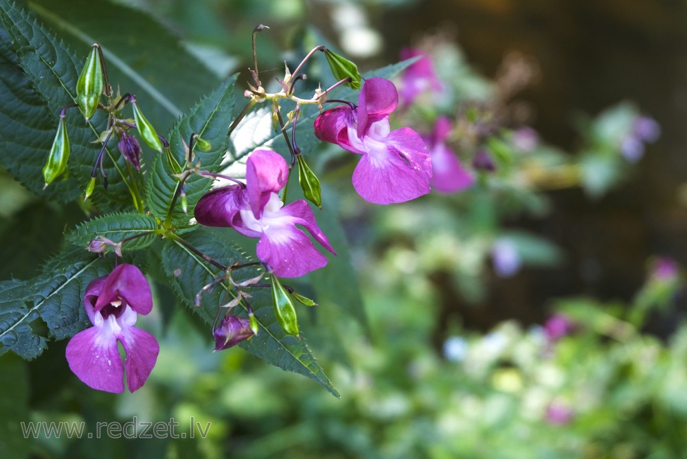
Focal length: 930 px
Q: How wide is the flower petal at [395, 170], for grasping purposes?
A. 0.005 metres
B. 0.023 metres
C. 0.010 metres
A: B. 0.023 metres
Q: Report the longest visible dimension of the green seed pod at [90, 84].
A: 0.020 metres
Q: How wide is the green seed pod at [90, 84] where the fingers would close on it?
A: 0.007 metres
